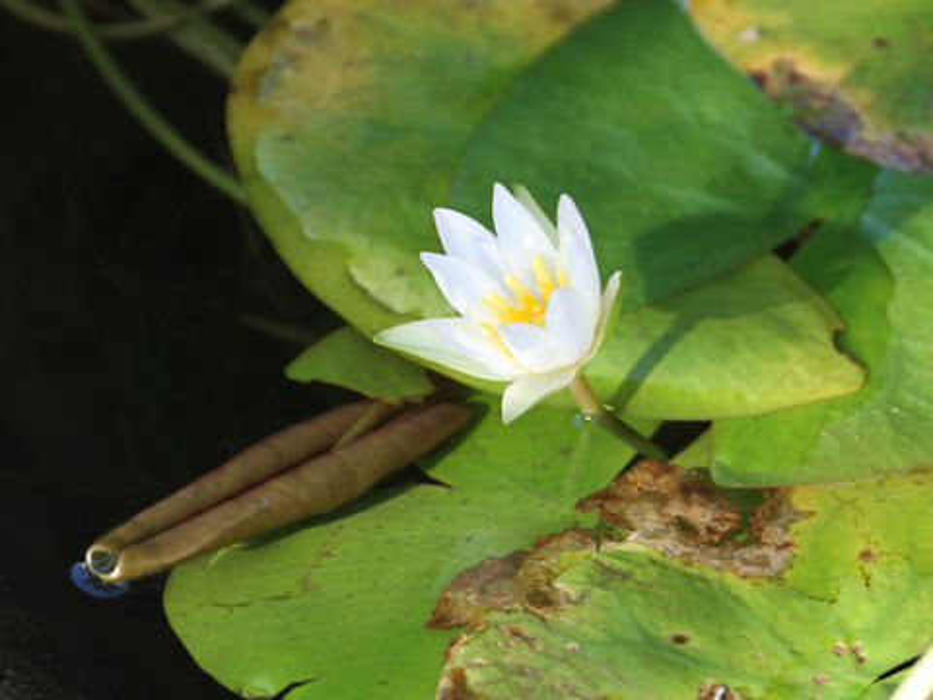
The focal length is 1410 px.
(1) Tell me the actual length of the flower center. A rough figure will do. Spell it out.
Solution: three centimetres
(2) Length of the water lily petal near <449, 347>? A rough figure will do. Spell it out.
Solution: four centimetres
(3) From where this photo was taken, how far away is the water lily petal near <449, 347>? A rough figure will do. Spell it out.
Solution: forty-two centimetres
